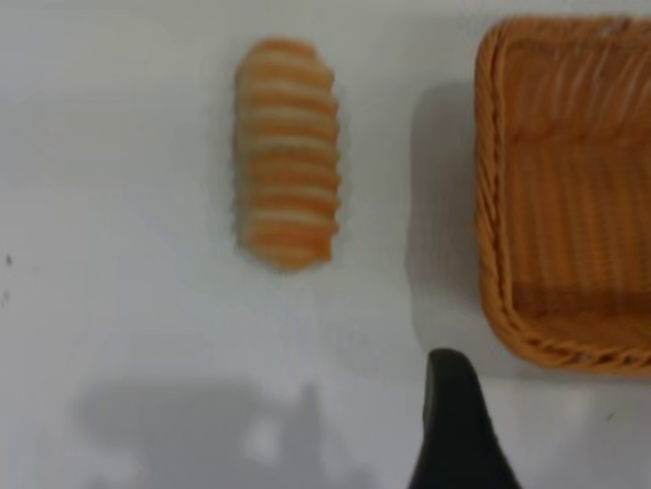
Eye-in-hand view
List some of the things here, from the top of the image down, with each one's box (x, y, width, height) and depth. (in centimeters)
- brown wicker basket: [475, 17, 176, 358]; 41.4 cm
- striped bread roll: [235, 39, 105, 231]; 36.0 cm

